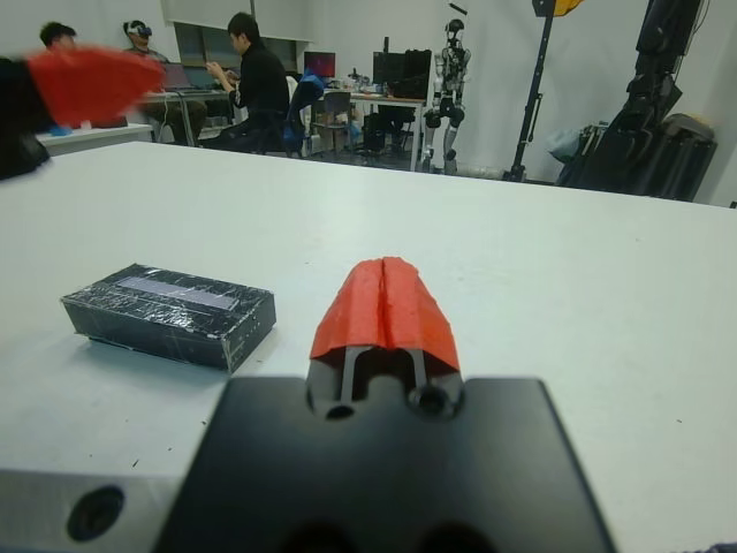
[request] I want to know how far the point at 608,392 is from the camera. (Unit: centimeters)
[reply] 20.3 centimeters.
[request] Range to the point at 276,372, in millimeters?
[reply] 204 millimeters.
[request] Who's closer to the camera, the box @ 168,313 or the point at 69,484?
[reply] The point at 69,484.
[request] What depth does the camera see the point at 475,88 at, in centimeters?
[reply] 300.6 centimeters.
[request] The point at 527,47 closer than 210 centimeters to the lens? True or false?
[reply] False.
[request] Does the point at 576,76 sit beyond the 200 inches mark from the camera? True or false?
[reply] False.
